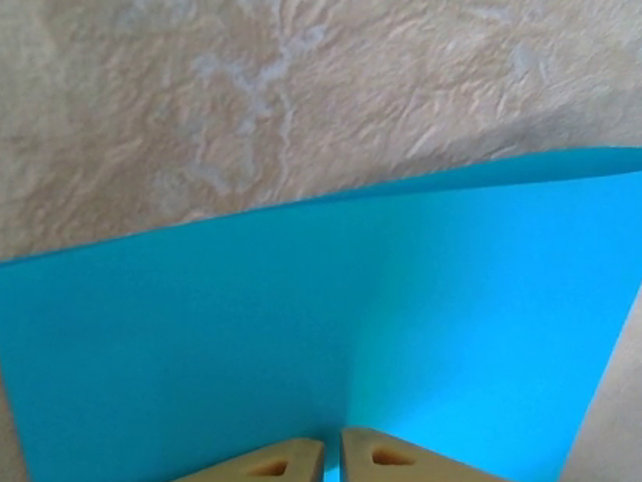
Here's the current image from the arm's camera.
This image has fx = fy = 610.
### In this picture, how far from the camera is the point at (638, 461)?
Around 17.2 cm

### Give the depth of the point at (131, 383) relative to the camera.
Around 6.8 cm

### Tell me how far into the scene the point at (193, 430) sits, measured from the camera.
Around 7.5 cm

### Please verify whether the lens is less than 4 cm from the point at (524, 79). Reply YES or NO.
NO

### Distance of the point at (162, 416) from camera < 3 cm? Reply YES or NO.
NO

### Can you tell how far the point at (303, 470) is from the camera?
Around 7.7 cm

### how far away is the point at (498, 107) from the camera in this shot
Around 7.9 cm

